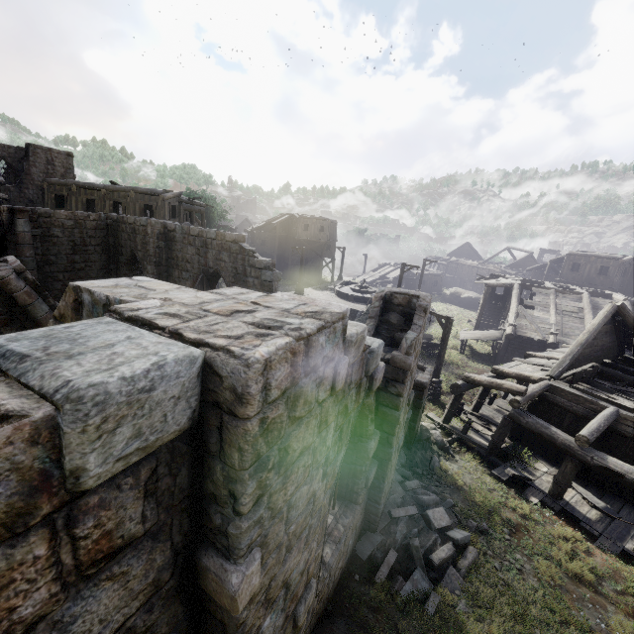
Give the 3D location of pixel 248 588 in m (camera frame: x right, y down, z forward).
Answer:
(-0.43, 1.71, 2.00)

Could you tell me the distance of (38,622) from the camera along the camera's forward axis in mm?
1262

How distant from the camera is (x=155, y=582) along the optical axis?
1.80 m

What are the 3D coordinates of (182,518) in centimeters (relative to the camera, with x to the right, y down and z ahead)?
(-80, 120, 188)

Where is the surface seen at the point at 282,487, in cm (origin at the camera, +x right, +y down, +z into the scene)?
(-24, 121, 225)

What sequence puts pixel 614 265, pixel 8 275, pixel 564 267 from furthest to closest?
pixel 564 267, pixel 614 265, pixel 8 275

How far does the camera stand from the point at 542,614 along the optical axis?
272 inches

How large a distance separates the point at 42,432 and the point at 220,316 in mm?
1185

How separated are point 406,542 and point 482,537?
8.94 ft

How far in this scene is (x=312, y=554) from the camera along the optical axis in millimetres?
3297

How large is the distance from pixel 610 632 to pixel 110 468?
1113cm

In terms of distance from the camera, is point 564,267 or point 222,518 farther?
point 564,267

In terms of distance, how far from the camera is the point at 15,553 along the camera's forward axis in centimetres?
113

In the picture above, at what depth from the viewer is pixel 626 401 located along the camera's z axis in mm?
11742

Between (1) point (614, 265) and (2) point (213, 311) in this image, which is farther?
(1) point (614, 265)

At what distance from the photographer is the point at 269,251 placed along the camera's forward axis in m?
47.9

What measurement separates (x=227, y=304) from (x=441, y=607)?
8.17 metres

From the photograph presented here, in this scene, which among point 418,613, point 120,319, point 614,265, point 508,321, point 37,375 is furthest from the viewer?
point 614,265

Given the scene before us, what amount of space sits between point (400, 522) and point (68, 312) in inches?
348

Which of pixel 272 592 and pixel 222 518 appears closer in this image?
pixel 222 518

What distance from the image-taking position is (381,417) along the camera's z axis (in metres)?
7.19

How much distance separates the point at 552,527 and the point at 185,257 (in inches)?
724

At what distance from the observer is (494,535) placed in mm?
9016
